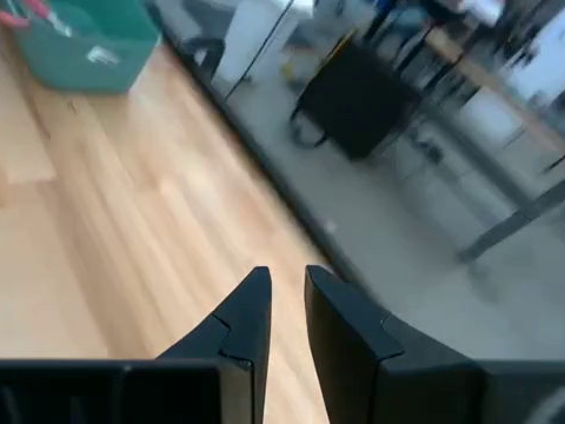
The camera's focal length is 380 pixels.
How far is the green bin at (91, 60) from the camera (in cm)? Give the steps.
True span ≈ 13.9 cm
Opposite edges: (20, 46), (154, 46)
Span in the image = 154 − 20 = 134 px
Distance = focal length × true span ÷ span in the image = 380 × 13.9 ÷ 134 = 39.4 cm
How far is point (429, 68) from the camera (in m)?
2.683
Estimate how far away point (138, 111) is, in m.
0.481
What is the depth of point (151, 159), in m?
0.439
